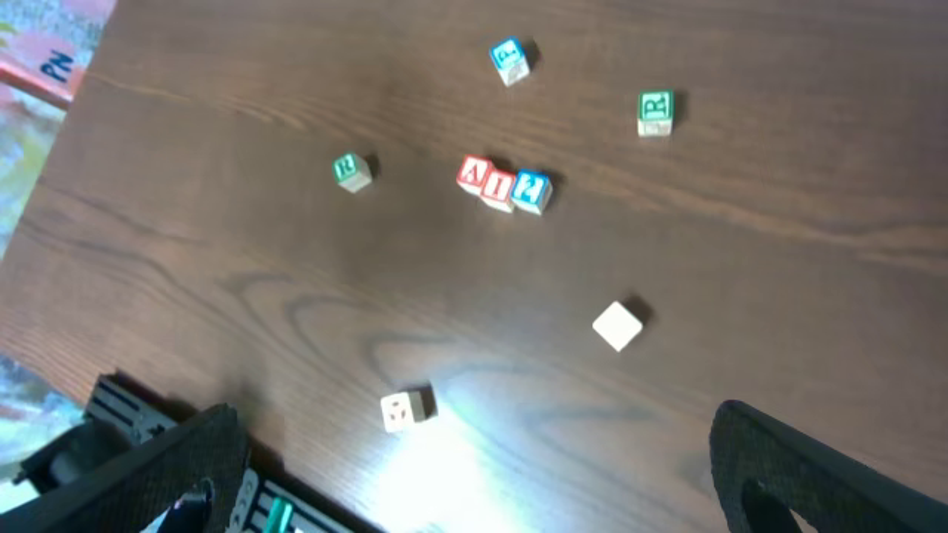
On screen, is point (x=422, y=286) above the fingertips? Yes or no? yes
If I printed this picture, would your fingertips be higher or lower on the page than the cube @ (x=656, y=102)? lower
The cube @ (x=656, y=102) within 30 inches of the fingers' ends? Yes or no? yes
